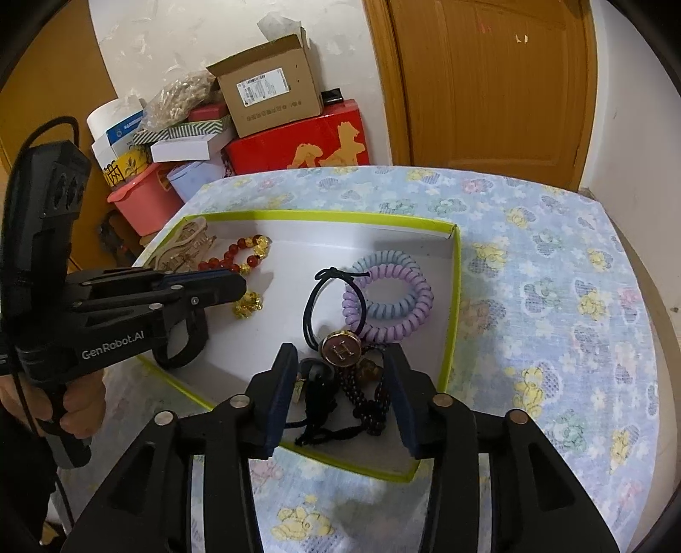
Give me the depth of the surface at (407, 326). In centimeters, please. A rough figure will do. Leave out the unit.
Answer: 14
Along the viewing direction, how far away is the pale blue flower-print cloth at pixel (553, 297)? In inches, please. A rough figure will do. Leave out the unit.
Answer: 5
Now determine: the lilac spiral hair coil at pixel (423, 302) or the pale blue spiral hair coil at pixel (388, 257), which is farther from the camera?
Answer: pale blue spiral hair coil
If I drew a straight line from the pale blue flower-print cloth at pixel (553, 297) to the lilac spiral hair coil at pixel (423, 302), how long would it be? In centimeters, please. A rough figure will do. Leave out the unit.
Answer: 10
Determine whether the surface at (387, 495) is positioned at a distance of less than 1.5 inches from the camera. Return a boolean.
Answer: False
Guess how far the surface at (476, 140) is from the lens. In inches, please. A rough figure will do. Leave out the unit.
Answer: 27
